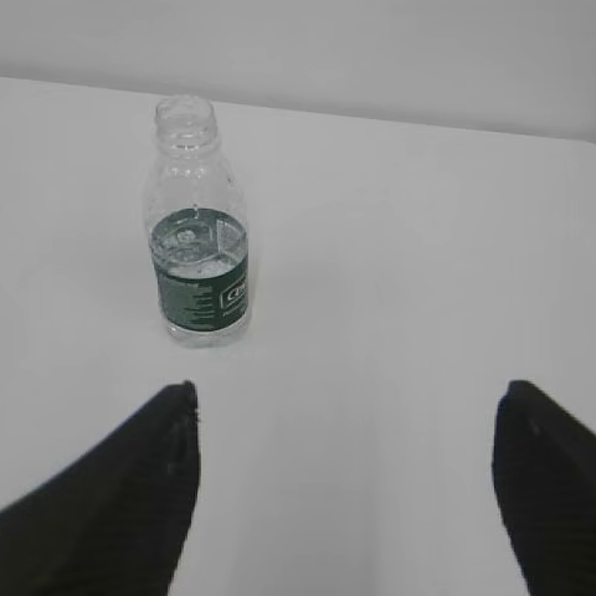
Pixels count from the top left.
Q1. How wide is the bottle where the fingers would close on it? No need to be exact. Reply in plain English.
A1. Around 6 cm, I'd say.

